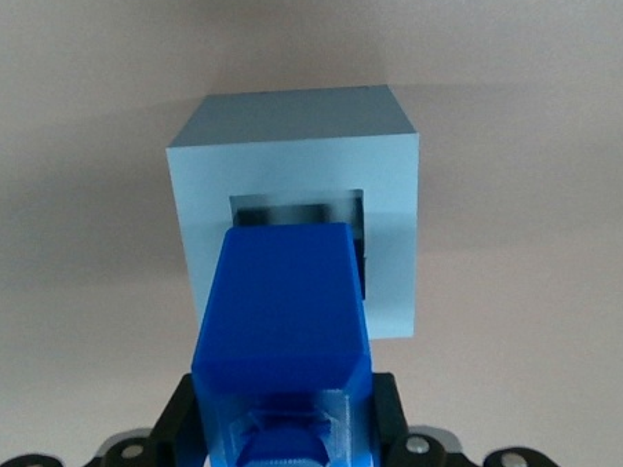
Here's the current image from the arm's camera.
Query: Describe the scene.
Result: A blue block-shaped piece is held at the bottom of the view, between black gripper parts with screws. Just beyond it is a pale blue-grey box with a square opening, resting on a plain light surface. The blue piece overlaps the lower part of the opening.
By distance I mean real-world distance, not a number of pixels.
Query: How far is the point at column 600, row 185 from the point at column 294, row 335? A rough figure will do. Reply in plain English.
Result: The 3D distance between the point at column 600, row 185 and the point at column 294, row 335 comes to 22 cm.
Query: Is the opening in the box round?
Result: No, it's square.
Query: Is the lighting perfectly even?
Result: No, soft shadows fall around the box.
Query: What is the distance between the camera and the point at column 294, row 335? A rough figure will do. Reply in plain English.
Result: The camera is separated from the point at column 294, row 335 by 14 cm.
